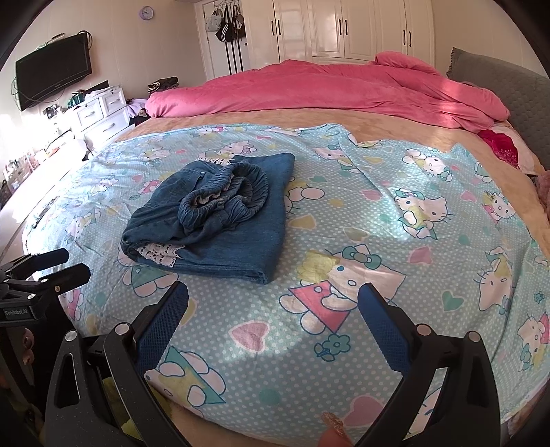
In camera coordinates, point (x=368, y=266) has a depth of 19.4 cm.
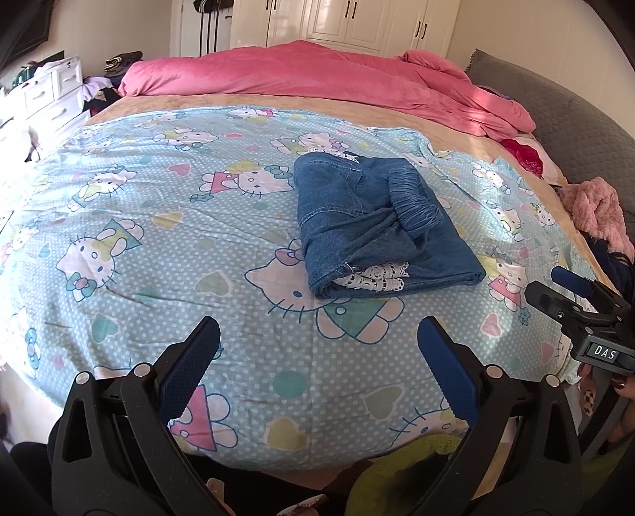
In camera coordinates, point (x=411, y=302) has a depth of 20.9 cm.
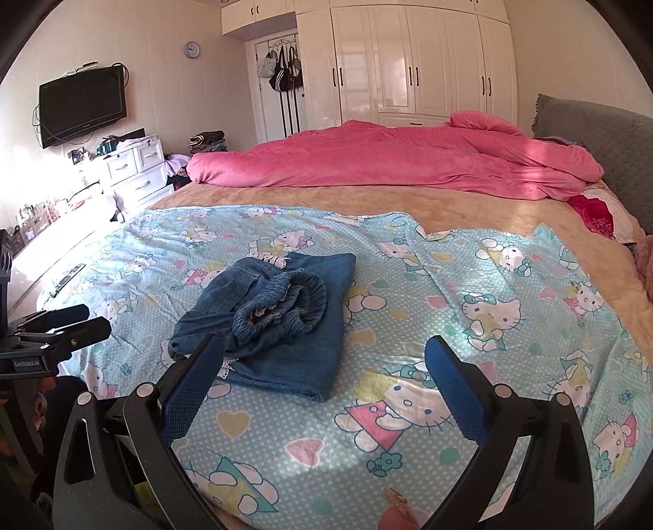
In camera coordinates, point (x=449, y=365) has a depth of 8.3 cm.
